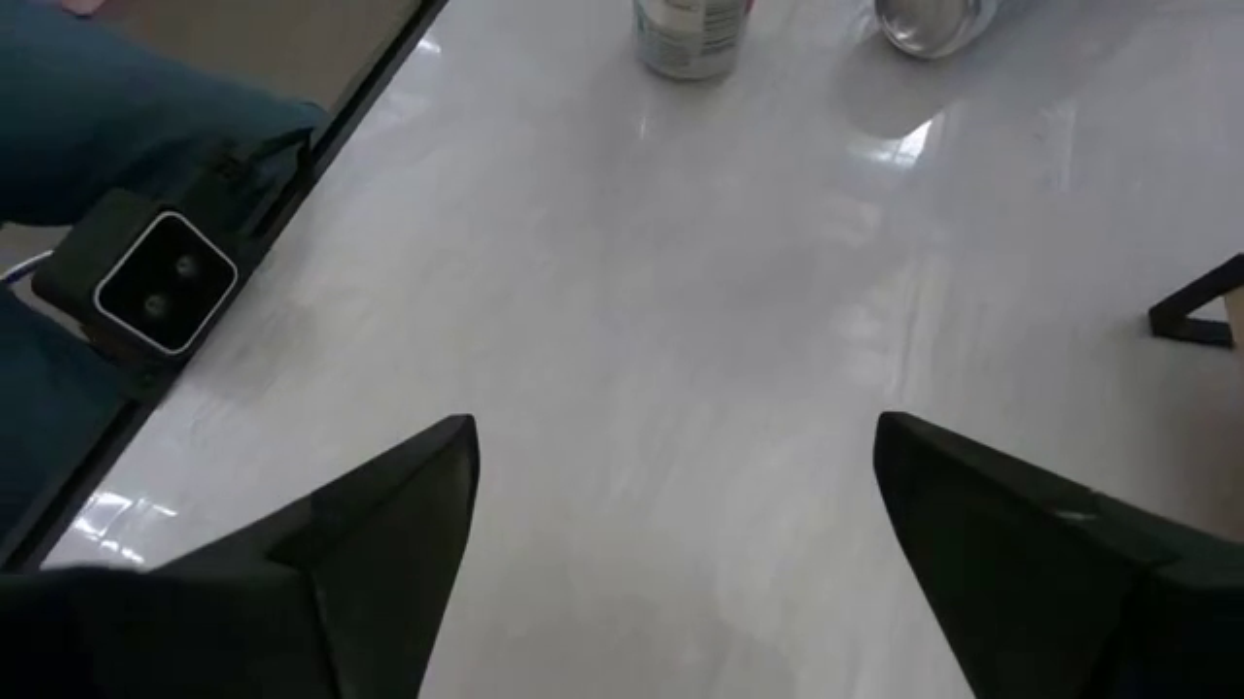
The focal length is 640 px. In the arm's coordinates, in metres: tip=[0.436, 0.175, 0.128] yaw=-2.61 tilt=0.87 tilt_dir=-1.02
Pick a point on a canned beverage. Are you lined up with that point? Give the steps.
Canned beverage: pixel (689, 30)
Where the gripper would land if lowered straight down: (654, 578)
Offset right in the image ≈ 0.020 m
Offset up in the image ≈ 0.234 m
Image right, in the arm's axes = (cos(yaw), sin(yaw)) = (cos(-2.61), sin(-2.61)) = (-0.862, -0.507)
Image up, in the arm's axes = (-sin(yaw), cos(yaw)) = (0.507, -0.862)
Move = offset right · image right + offset up · image up = 0.020 · (-0.862, -0.507) + 0.234 · (0.507, -0.862) = (0.101, -0.212) m
Goal = tip + move = (0.436, 0.175) + (0.101, -0.212) = (0.537, -0.037) m
Distance to move = √(0.101² + (-0.212)²) = 0.235 m
Lined up (within 0.02 m)? 0.235 ≥ 0.02, so no
